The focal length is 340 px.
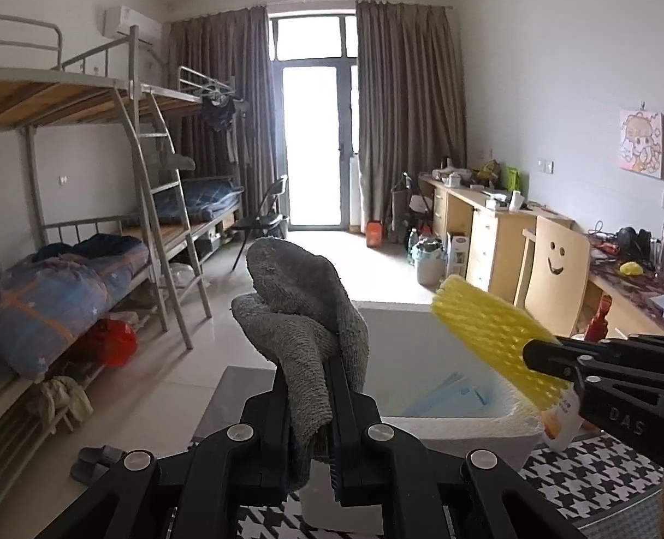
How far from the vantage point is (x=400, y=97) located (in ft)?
10.782

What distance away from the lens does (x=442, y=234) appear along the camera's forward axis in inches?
105.65

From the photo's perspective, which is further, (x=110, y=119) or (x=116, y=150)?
(x=116, y=150)

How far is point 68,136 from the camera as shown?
1904 mm

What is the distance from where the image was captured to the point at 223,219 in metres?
3.161

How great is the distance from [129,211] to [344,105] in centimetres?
259.2

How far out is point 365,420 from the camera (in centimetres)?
8.7

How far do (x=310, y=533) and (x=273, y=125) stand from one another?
12.118 feet

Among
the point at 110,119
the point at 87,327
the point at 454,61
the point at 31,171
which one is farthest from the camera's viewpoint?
the point at 454,61

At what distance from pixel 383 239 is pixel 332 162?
42.50 inches

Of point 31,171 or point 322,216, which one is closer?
point 31,171

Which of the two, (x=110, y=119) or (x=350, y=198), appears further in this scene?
(x=350, y=198)

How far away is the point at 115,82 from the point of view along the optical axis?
123.5 centimetres

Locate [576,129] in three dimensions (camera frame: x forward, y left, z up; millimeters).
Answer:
(1489, -1479, 846)

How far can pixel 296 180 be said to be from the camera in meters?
3.804

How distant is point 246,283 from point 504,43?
9.891 ft

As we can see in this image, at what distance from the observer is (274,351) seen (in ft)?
0.367

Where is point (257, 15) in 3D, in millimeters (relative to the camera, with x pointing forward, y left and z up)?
(2926, 774, 2886)

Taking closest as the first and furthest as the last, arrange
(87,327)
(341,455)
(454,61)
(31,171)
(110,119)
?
(341,455), (87,327), (31,171), (110,119), (454,61)

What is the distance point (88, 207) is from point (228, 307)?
1.562 metres

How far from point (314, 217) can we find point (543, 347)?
3866mm

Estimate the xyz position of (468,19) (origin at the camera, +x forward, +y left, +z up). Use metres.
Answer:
(2.637, -1.504, 2.669)

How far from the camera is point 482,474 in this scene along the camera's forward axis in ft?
0.202
